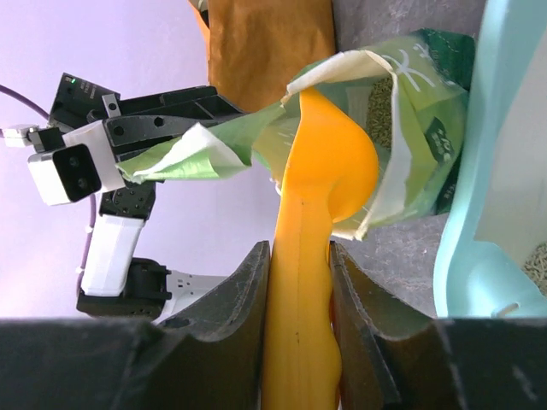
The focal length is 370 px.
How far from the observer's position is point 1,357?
3.4 cm

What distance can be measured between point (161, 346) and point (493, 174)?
26.0 cm

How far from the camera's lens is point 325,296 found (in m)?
0.12

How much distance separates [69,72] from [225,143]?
821 millimetres

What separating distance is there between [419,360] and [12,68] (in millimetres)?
1031

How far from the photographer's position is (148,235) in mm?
980

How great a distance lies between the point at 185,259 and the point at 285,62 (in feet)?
1.97

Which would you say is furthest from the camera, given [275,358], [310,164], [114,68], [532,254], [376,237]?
[114,68]

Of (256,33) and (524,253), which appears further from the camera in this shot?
(256,33)

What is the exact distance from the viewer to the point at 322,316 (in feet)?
0.36

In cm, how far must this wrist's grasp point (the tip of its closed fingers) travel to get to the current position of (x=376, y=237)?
46.0

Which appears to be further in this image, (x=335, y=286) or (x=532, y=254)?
(x=532, y=254)

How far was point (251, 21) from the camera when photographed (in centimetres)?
59.1

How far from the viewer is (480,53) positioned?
0.576 feet

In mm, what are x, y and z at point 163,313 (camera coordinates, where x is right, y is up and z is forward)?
(-176, -176, 610)

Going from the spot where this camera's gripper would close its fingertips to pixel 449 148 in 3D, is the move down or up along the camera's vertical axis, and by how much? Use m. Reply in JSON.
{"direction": "up", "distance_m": 0.051}

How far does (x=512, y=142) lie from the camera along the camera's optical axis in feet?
0.75

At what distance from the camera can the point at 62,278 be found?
95.2cm

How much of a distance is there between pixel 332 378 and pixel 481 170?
166 mm

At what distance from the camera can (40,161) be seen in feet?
0.95

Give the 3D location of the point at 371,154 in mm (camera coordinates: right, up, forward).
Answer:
(48, 25, 177)

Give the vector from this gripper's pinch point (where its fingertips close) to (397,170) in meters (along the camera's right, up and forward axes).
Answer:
(0.057, 0.037, 0.046)

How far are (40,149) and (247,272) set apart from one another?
260 mm

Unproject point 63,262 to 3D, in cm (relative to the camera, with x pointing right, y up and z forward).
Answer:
(-51.1, -14.1, 94.4)

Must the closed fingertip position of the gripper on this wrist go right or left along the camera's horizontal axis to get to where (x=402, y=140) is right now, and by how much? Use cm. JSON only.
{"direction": "right", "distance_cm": 5.7}

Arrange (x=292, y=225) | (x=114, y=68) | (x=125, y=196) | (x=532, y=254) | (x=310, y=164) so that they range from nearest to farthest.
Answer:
(x=292, y=225), (x=310, y=164), (x=532, y=254), (x=125, y=196), (x=114, y=68)

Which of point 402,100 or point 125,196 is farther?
point 125,196
